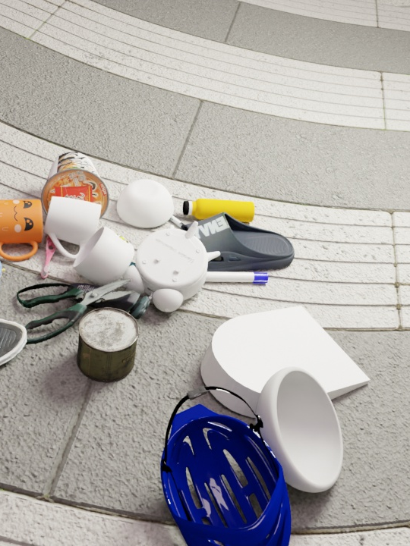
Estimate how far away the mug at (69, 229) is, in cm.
125.5
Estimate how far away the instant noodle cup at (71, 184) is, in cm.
133.4
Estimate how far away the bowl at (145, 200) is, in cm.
137.9
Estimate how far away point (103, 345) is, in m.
1.029
